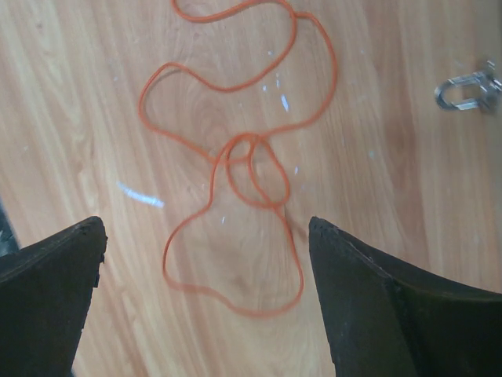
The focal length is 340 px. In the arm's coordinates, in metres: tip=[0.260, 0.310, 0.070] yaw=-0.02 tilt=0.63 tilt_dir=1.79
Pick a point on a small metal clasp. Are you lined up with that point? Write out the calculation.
Small metal clasp: pixel (481, 78)
Where the gripper would land, going straight down: (224, 191)
Offset right in the picture ≈ 0.125 m
Offset up in the picture ≈ 0.063 m
Picture right, in the arm's axes = (cos(yaw), sin(yaw)) = (cos(-0.02), sin(-0.02)) = (1.000, -0.020)
Picture up, in the arm's axes = (-sin(yaw), cos(yaw)) = (0.020, 1.000)
Move = offset right × picture right + offset up × picture up = 0.125 × (1.000, -0.020) + 0.063 × (0.020, 1.000) = (0.126, 0.060) m
Goal = tip + move = (0.260, 0.310) + (0.126, 0.060) = (0.386, 0.370) m
Distance to move = √(0.126² + 0.060²) = 0.140 m
Lined up (within 0.02 m)? 0.140 ≥ 0.02, so no
